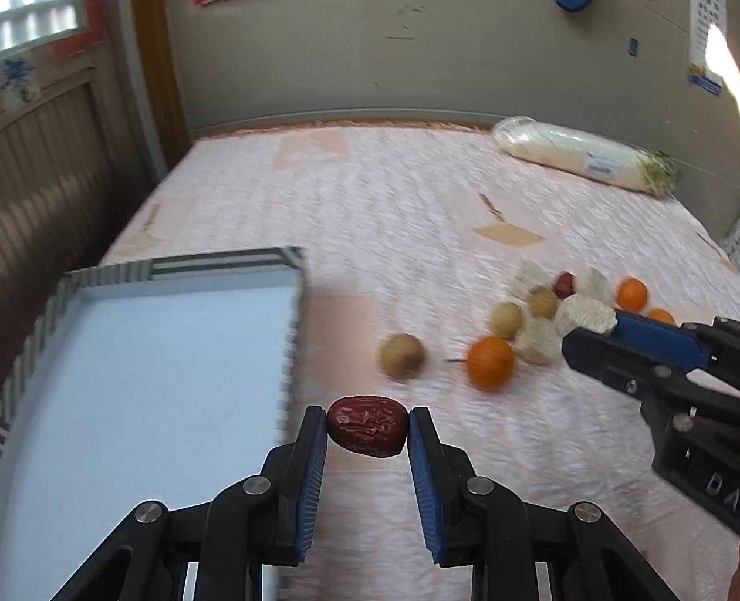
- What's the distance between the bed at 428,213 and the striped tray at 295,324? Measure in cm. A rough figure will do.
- 21 cm
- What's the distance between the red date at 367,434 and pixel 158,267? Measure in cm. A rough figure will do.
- 23 cm
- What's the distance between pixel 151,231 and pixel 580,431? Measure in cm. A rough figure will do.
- 43 cm
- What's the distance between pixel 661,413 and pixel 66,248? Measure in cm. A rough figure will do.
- 61 cm
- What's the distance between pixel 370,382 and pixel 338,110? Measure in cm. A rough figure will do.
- 65 cm
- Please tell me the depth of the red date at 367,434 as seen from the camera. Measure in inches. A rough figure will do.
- 4 in
